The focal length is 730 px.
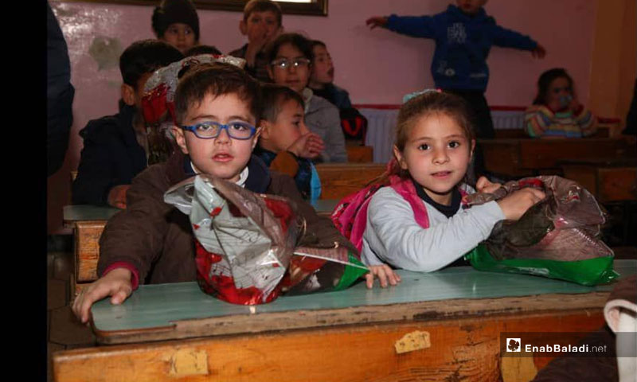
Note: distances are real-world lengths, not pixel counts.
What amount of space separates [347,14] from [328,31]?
0.23 metres

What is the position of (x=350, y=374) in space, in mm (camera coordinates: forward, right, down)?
(1312, 58, 331)

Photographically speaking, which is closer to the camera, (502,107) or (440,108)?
(440,108)

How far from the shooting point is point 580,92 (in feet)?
23.9

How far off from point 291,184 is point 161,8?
3152 mm

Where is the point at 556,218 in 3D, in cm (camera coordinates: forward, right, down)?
(168, 55, 6)

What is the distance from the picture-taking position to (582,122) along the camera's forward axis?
674cm

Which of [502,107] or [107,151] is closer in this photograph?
[107,151]

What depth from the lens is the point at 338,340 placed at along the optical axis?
1300 mm

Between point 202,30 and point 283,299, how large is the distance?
4.61 metres

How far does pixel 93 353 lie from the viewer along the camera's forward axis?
1.14m

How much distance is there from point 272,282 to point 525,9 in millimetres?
6145

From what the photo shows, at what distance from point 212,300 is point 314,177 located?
166 cm

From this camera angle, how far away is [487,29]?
6430 millimetres

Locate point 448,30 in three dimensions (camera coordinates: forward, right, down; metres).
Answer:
(6.29, 1.12, -1.39)

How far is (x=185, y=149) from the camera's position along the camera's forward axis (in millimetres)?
1873

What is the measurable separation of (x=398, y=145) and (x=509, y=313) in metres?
0.83

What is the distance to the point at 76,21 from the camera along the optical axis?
538 cm

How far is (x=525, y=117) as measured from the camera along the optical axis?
6.58 meters

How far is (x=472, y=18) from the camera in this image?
6367 mm

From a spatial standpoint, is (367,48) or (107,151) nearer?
(107,151)

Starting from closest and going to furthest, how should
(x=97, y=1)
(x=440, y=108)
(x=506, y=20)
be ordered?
(x=440, y=108) → (x=97, y=1) → (x=506, y=20)

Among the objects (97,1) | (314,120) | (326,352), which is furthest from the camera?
(97,1)
